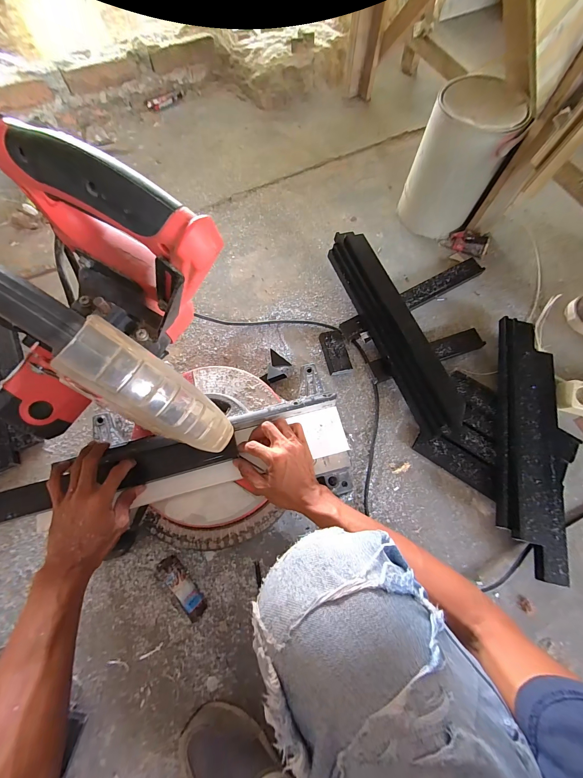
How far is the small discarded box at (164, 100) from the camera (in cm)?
90.1
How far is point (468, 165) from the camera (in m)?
0.586
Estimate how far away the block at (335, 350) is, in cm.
64.8
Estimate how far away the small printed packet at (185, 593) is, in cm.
50.7
